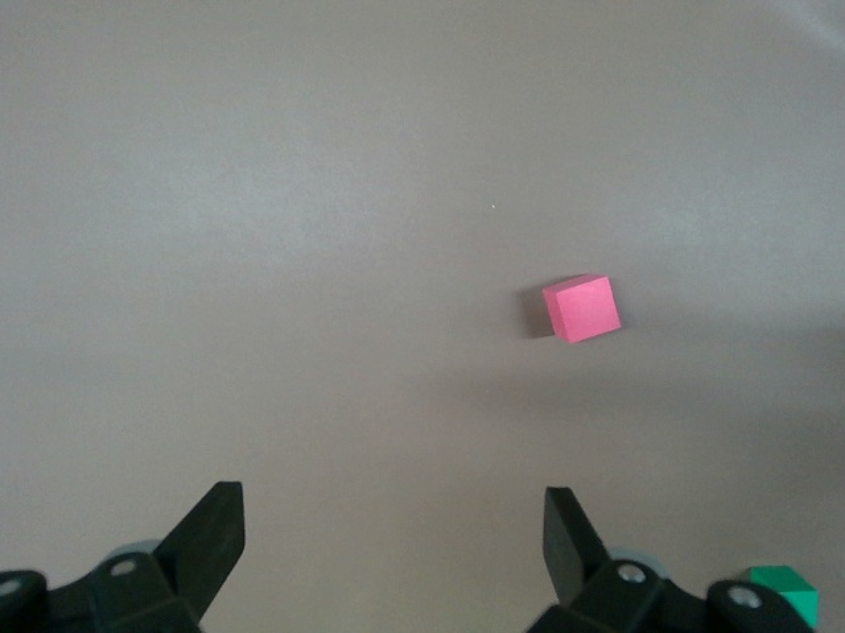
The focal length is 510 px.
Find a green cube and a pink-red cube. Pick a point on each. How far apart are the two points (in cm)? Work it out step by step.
Green cube: pixel (784, 580), depth ~ 63.5 cm
Pink-red cube: pixel (582, 306), depth ~ 55.4 cm
Gap in the image plane ~ 44.0 cm
Depth gap = 63.5 - 55.4 = 8.1 cm
Total distance = sqrt(gap in the image plane**2 + depth gap**2) = sqrt(44.0**2 + 8.1**2) = 44.7 cm
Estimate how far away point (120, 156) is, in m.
0.587
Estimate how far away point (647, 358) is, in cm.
62.3
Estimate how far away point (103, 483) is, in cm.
64.1
